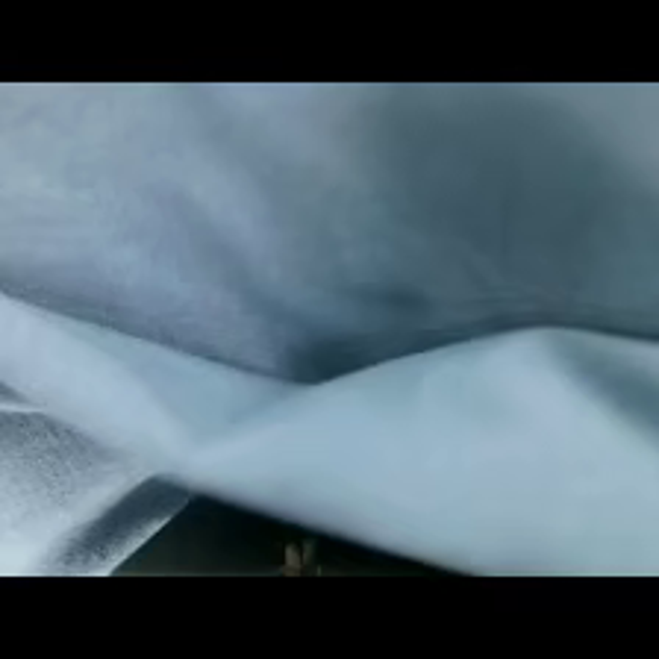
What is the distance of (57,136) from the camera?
18.0 centimetres

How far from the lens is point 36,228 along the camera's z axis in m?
0.18

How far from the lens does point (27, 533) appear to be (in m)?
0.20

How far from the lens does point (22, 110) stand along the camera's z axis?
17.3cm

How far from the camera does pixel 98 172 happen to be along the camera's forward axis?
18.8 cm

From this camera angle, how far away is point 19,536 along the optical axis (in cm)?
20.3

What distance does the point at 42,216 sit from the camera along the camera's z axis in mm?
183

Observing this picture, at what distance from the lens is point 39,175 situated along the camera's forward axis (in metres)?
0.18
